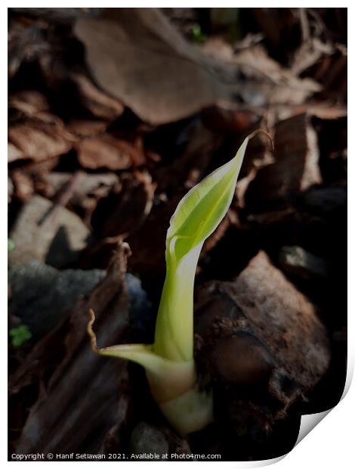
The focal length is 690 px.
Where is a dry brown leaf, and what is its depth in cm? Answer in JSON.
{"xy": [176, 67], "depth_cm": 36.8}
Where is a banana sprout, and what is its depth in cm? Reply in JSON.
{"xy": [178, 302], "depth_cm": 27.6}
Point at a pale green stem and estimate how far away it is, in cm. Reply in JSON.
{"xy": [177, 306], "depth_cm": 27.7}
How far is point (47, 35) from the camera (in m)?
0.369
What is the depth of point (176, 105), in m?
0.373
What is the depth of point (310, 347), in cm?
31.2
